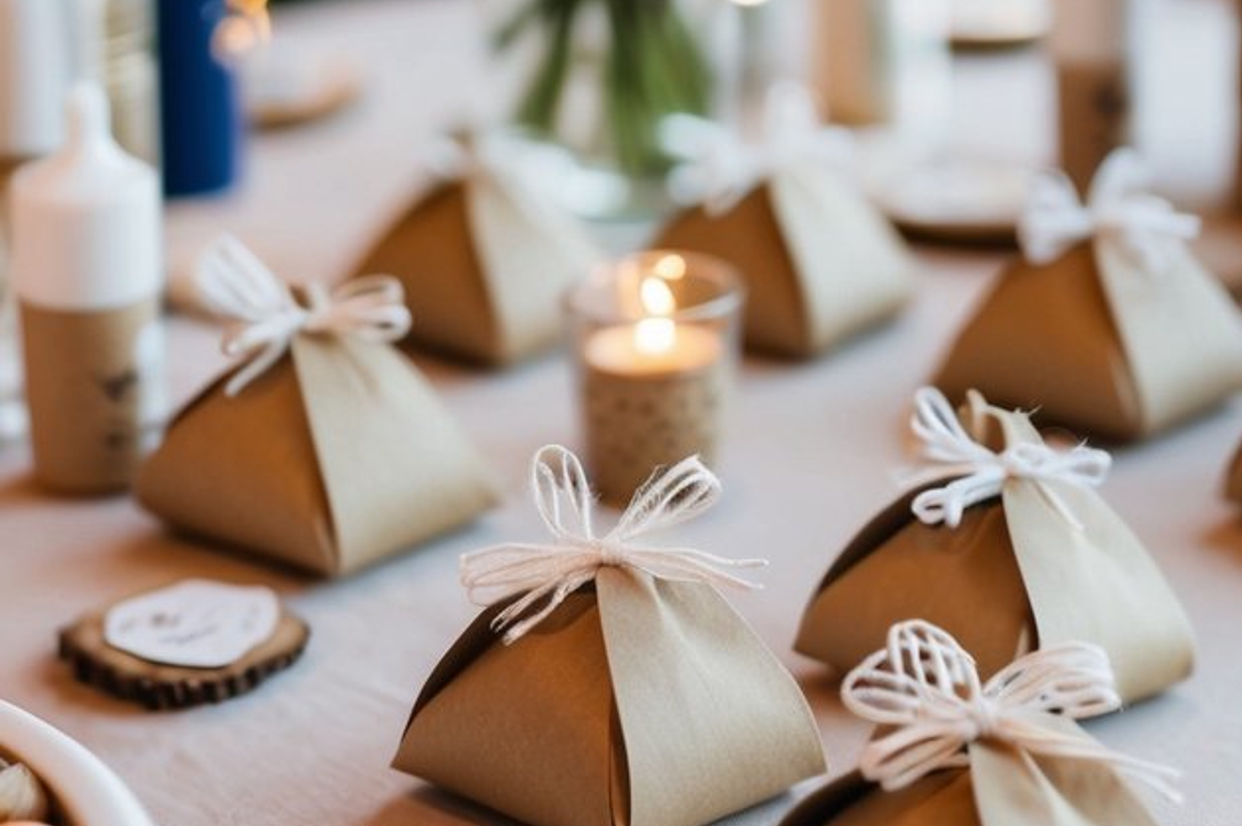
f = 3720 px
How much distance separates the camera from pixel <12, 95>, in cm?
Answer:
111.9 centimeters
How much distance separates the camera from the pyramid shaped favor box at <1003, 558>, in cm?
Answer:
94.3 centimeters
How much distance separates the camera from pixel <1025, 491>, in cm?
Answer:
95.2 centimeters
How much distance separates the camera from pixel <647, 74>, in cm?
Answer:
127.9 centimeters
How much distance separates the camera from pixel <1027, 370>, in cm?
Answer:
109.4 centimeters
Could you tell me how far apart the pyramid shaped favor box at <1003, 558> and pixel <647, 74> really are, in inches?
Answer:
14.6 inches
